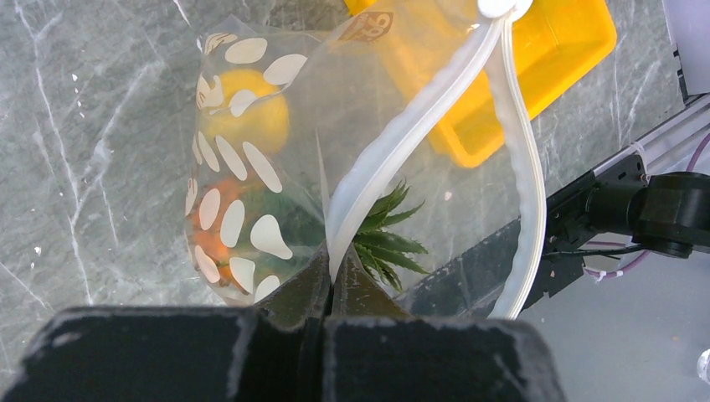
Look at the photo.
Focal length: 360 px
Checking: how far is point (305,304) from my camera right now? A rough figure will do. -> 8 centimeters
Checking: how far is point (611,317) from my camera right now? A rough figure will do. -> 53 centimeters
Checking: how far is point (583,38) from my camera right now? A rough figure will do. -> 41 centimeters
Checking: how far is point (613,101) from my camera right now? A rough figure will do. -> 49 centimeters
